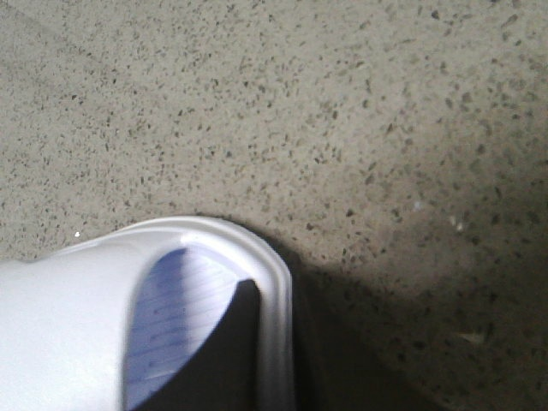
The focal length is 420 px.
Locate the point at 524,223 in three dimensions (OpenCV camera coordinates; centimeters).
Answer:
(6.1, 0.7, 10.4)

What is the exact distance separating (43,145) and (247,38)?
13.1cm

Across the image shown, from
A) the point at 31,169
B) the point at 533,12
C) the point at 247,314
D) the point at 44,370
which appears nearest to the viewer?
the point at 247,314

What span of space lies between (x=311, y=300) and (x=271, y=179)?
0.06 metres

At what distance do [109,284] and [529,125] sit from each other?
13.4 cm

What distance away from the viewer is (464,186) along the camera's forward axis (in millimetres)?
113

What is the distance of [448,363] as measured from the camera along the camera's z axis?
0.10 m

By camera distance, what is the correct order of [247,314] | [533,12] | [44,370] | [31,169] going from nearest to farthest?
[247,314] < [533,12] < [44,370] < [31,169]

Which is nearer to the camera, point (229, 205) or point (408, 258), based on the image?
point (408, 258)

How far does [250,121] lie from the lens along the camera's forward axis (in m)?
0.16

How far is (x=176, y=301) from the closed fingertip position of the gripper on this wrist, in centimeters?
4.1

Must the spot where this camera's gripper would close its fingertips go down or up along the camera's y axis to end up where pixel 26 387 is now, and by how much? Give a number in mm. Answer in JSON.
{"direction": "down", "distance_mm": 34}

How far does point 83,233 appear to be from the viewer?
7.52 inches

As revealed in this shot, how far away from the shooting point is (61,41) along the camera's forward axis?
0.24 meters

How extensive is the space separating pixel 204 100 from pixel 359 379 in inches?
5.18

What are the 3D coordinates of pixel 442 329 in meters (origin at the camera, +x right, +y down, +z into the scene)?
(0.042, 0.034, 0.108)

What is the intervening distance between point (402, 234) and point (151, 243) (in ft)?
0.26

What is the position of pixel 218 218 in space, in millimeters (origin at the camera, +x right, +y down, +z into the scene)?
(-21, 8, 152)

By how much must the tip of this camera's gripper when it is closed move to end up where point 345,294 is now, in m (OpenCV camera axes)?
(0.019, -0.003, 0.005)

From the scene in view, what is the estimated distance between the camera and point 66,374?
0.446 feet

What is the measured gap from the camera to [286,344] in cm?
9.5

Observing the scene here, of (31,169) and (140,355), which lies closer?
(140,355)

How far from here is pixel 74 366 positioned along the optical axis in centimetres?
13.5

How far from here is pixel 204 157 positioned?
16.4cm

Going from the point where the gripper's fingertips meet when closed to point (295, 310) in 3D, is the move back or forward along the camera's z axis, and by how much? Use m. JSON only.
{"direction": "back", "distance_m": 0.022}

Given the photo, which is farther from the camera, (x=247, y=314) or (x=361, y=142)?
(x=361, y=142)
